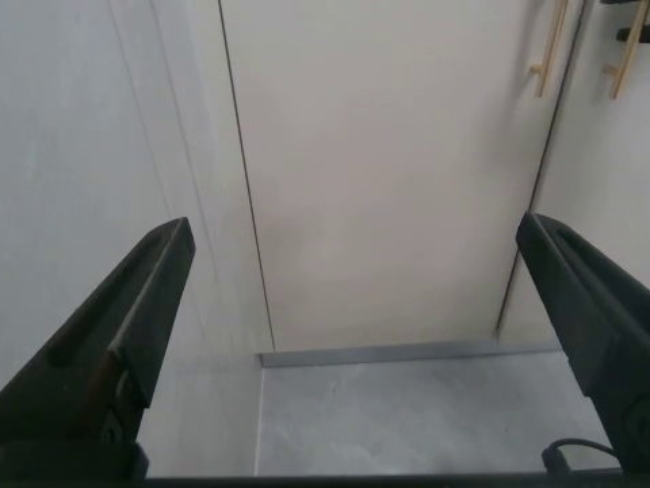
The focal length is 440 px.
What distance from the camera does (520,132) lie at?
554 mm

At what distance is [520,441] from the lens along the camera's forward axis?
0.749 meters

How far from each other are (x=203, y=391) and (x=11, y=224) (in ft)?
1.012

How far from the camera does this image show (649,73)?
1.628ft

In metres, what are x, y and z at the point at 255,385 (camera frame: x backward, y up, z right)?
(-0.737, -0.238, -0.117)

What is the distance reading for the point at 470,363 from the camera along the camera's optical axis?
0.862 metres

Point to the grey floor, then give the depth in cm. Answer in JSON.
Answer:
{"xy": [394, 419], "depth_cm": 77.4}

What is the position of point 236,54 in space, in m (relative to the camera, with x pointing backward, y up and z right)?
(-0.473, 0.202, -0.095)

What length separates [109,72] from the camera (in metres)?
0.254

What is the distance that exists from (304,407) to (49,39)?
27.81 inches

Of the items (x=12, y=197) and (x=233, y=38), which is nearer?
(x=12, y=197)

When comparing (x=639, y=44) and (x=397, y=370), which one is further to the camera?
(x=397, y=370)

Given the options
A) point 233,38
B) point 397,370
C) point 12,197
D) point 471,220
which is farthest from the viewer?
point 397,370

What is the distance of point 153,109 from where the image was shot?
32.1cm

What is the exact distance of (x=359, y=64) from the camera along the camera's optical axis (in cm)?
48.4

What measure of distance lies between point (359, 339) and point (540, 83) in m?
0.483

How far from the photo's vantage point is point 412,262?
67.2cm

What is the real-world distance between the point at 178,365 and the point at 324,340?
0.424m
